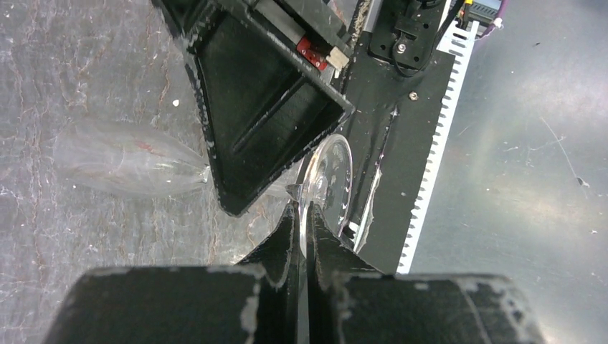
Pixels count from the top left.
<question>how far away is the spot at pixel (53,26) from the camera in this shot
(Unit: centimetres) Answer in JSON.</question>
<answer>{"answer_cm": 32.5}</answer>
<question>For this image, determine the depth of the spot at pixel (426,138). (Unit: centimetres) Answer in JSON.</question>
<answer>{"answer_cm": 34.8}</answer>
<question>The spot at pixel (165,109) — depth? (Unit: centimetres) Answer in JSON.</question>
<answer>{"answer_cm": 33.1}</answer>
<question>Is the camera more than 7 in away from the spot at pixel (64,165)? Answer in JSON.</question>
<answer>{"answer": true}</answer>
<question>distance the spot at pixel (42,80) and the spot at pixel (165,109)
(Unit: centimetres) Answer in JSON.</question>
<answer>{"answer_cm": 12.9}</answer>
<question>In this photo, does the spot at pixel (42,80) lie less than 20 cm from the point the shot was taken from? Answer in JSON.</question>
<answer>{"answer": false}</answer>
